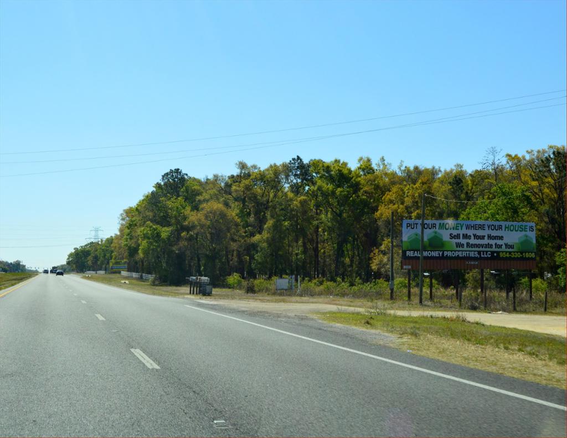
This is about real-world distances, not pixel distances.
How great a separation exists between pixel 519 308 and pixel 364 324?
1974 centimetres

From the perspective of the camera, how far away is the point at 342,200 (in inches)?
2928

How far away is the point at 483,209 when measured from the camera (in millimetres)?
60281

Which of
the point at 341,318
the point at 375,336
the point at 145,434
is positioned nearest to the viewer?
the point at 145,434

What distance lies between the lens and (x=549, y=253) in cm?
5675

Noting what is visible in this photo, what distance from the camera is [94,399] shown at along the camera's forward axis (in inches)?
288

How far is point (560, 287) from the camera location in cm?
5122

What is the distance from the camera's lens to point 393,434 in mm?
5848

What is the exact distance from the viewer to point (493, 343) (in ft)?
47.8

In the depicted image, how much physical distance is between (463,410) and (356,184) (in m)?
68.8

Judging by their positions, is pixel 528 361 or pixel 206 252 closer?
pixel 528 361

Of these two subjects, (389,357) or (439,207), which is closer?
(389,357)

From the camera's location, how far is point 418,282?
53.7 m

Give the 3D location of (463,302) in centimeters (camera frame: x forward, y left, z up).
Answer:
(3675, -1178, -543)

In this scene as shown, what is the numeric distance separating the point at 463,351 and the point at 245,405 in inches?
298

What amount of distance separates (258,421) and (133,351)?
5.97 m

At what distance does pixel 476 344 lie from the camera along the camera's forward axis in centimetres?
1444

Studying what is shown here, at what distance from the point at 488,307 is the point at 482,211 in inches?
1072

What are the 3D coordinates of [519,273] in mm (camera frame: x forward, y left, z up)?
(56938, -23859, -5551)

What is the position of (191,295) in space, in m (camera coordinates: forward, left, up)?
(42.47, 6.92, -5.81)

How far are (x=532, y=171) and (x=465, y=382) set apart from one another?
56583 millimetres

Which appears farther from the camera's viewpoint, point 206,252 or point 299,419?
point 206,252

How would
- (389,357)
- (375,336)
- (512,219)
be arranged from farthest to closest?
(512,219), (375,336), (389,357)
